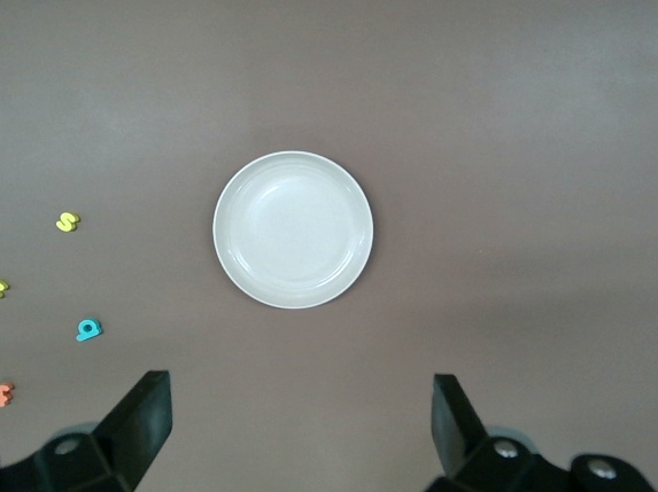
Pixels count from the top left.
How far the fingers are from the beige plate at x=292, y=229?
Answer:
about 41.3 cm
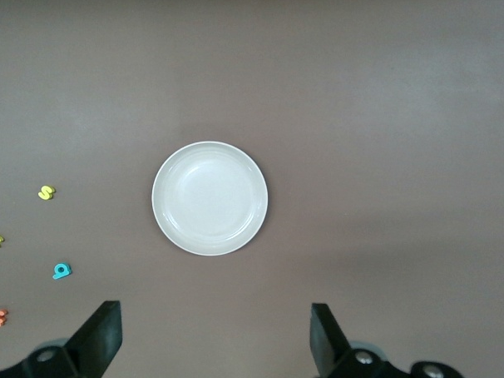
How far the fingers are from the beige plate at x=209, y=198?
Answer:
about 41.3 cm
